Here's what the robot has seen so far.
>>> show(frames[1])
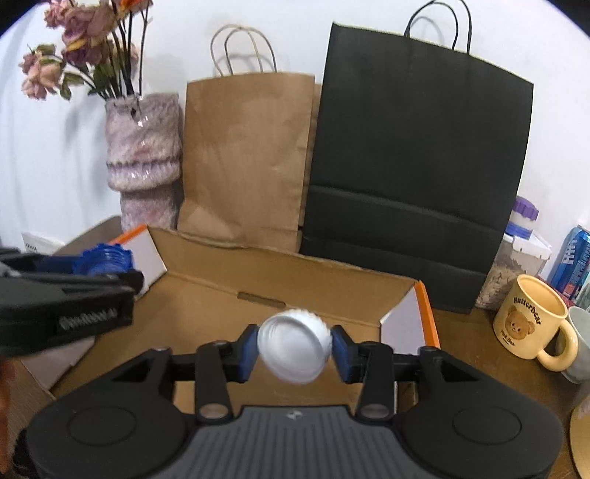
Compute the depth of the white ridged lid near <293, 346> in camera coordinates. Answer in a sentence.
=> The depth of the white ridged lid near <293, 346> is 13.0 centimeters.
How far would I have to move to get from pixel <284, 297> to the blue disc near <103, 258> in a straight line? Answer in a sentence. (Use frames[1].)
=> The straight-line distance between pixel <284, 297> and the blue disc near <103, 258> is 19.8 centimeters.
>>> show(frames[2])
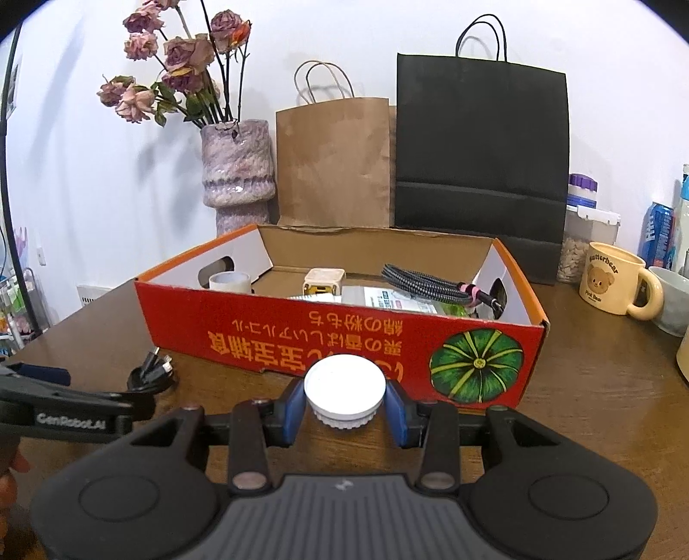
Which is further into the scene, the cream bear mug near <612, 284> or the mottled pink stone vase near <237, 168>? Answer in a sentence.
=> Of the cream bear mug near <612, 284> and the mottled pink stone vase near <237, 168>, the one sitting further away is the mottled pink stone vase.
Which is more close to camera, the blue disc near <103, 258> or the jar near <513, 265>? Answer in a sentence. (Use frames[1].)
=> Of the jar near <513, 265> and the blue disc near <103, 258>, the one nearer the lens is the blue disc.
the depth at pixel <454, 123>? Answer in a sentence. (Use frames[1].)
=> The camera is separated from pixel <454, 123> by 23.2 centimeters.
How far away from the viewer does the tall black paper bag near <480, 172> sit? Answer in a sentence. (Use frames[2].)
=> The distance between the lens and the tall black paper bag near <480, 172> is 38.5 centimeters.
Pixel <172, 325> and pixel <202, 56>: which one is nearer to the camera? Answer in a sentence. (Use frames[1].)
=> Of pixel <172, 325> and pixel <202, 56>, the one in front from the camera's view is pixel <172, 325>.
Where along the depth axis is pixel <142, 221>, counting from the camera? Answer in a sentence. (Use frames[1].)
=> The range from the camera to pixel <142, 221> is 39.5 centimeters.
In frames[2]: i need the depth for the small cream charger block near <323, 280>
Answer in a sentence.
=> The small cream charger block near <323, 280> is at a depth of 33.4 centimeters.
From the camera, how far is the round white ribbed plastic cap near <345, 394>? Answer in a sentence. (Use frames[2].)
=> The distance from the camera to the round white ribbed plastic cap near <345, 394> is 14.1 centimeters.
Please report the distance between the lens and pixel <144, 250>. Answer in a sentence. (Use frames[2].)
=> The range from the camera to pixel <144, 250> is 76.2 centimeters.
